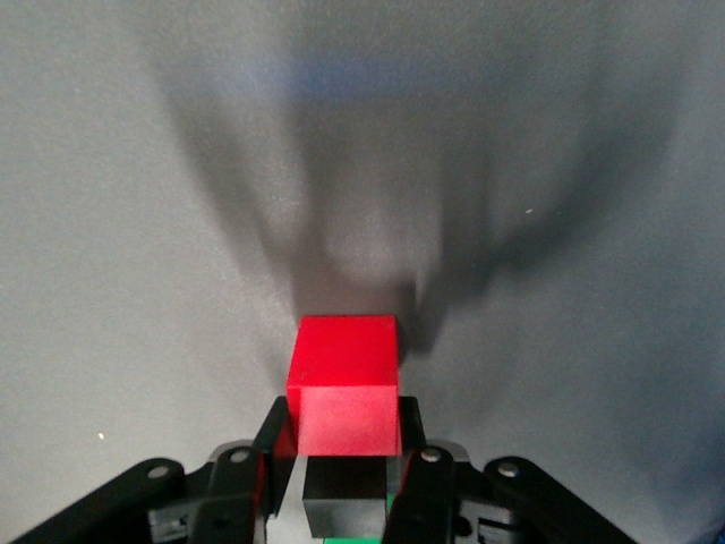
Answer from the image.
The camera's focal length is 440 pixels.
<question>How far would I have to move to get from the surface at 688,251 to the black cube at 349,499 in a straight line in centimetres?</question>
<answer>14</answer>
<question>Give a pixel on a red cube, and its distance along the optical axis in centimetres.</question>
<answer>342,387, 14 cm</answer>
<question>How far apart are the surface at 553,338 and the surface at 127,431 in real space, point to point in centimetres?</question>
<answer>20</answer>
